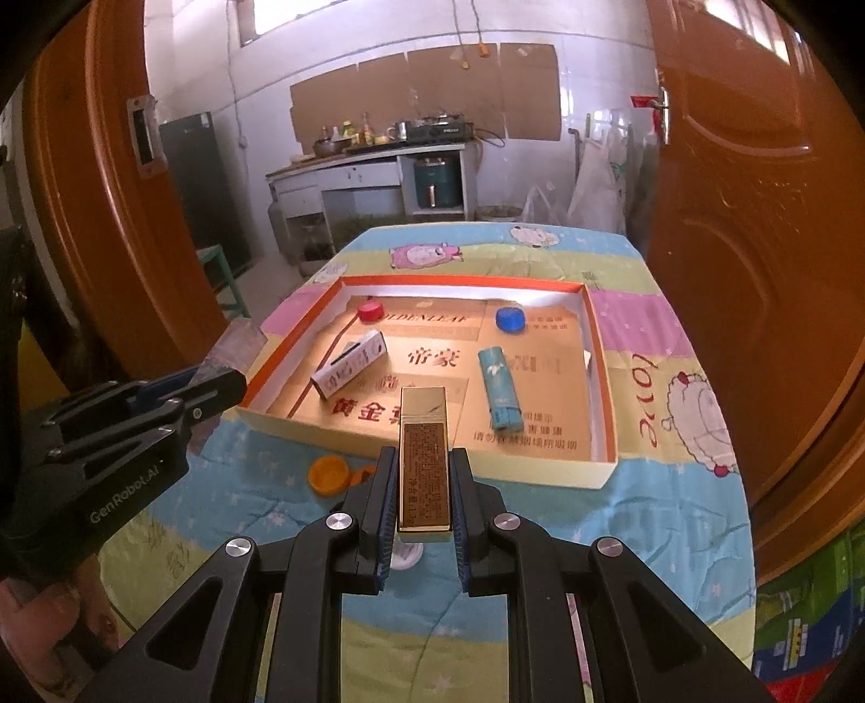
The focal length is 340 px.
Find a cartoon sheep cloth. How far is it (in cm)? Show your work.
Location: (410, 254)
Edge pixels: (390, 257), (462, 254)
Apparent size = √((462 − 390)² + (257 − 254)²) = 72 px
Real size ≈ 11.6 cm
Depth = focal length × real size / apparent size = 340 × 11.6 / 72 = 54.8 cm
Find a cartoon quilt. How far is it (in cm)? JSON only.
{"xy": [419, 640], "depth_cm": 14.1}
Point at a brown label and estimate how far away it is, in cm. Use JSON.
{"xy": [425, 506], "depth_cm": 9.8}
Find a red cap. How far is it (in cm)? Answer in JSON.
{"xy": [371, 311], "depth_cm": 37.1}
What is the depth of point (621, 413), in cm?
23.7
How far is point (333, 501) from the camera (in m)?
0.215
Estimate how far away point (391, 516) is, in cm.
8.5
